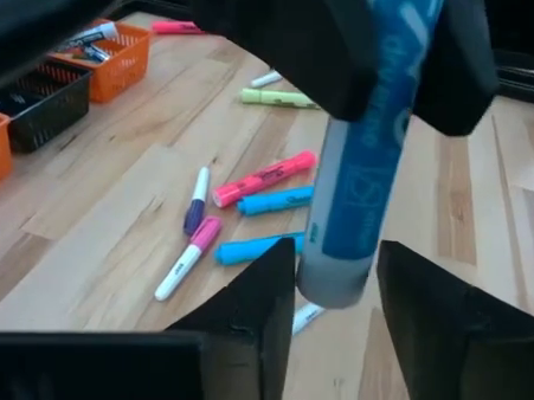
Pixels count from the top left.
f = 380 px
**Suppose the green marker at <252, 96> slid a tiny bit right within the picture. Would its on-screen distance from the blue dry-erase marker at <361, 153> grow?**
no

**Would pushing the blue dry-erase marker at <361, 153> to the right, as seen from the camera, move it toward the green marker at <252, 96>?**
no

